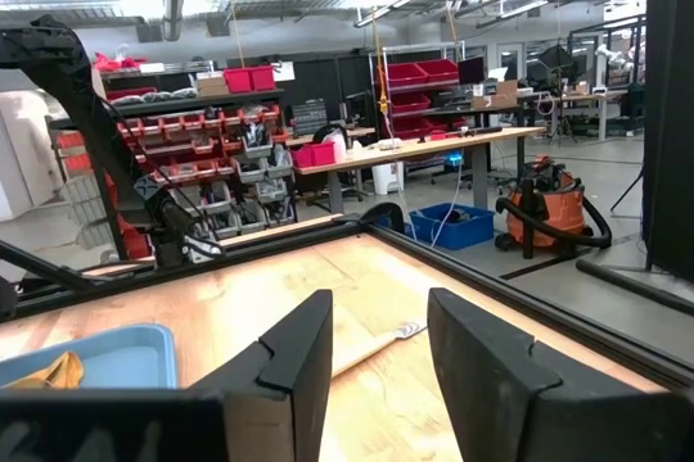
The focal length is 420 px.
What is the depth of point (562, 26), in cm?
498.4
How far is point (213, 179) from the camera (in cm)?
220.6
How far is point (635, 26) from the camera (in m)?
4.569
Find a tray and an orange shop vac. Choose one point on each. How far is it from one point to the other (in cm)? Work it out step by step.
Tray: at (126, 354), depth ≈ 49.1 cm
Orange shop vac: at (546, 200), depth ≈ 239.9 cm
Gap across the image ≈ 149.6 cm
Depth gap = 239.9 - 49.1 = 190.8 cm
Total distance = sqrt(gap across the image^2 + depth gap^2) = sqrt(149.6^2 + 190.8^2) = 242.5 cm
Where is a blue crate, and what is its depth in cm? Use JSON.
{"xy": [467, 232], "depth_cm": 288.1}
